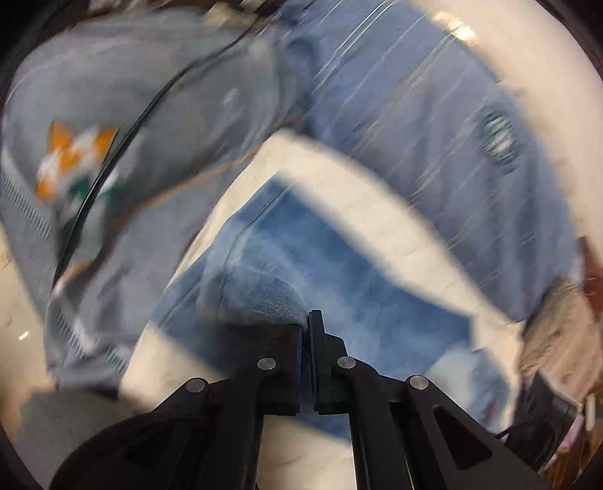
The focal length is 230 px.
Depth estimate for pixel (432,109), please. Report lengths in centimetres.
36.6

Depth estimate for pixel (473,242), please. Report lengths in centimetres.
45.9

Depth estimate for pixel (237,393), please. Report lengths in centimetres.
6.0

Depth estimate for pixel (415,146), please. Report lengths in centimetres.
40.6

Depth estimate for pixel (351,218), please. Report lengths in centimetres.
36.2

